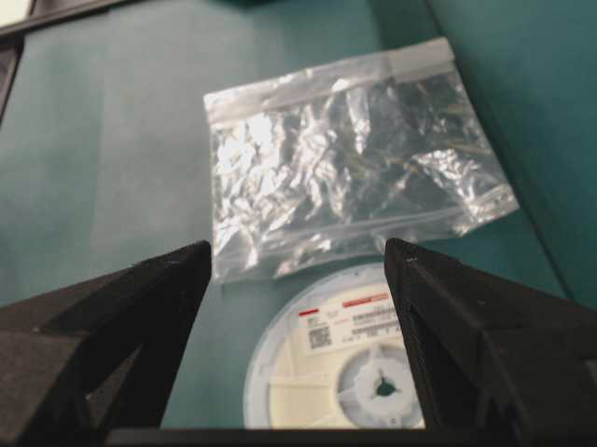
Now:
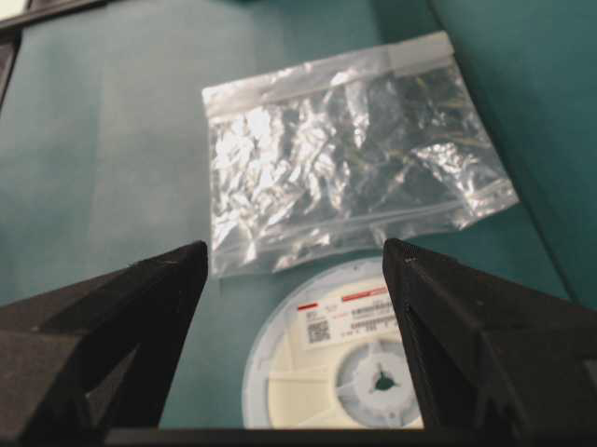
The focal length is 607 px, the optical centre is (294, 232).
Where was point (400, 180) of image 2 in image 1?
[401, 186]
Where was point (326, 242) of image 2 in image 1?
[327, 248]
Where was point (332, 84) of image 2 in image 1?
[333, 90]
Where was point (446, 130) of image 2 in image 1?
[447, 137]
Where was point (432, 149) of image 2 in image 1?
[433, 155]
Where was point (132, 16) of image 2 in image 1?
[134, 22]
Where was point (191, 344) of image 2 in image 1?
[193, 349]
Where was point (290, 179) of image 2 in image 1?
[291, 185]
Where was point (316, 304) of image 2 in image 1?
[317, 309]
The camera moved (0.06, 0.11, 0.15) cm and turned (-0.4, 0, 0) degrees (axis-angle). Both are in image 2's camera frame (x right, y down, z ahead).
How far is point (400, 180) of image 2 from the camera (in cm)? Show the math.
In image 1: (401, 186)
Lens distortion: small
Without the rotation = (401, 186) rotated by (0.4, 0, 0) degrees = (401, 182)
Parallax in y = 182 - 180 = 2 px, too small to triangulate
Estimated depth ≈ 45.9 cm
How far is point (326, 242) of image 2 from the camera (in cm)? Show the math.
In image 1: (327, 248)
Lens distortion: small
Without the rotation = (327, 248) rotated by (0.4, 0, 0) degrees = (327, 244)
Parallax in y = 244 - 242 = 2 px, too small to triangulate
Estimated depth ≈ 44.5 cm
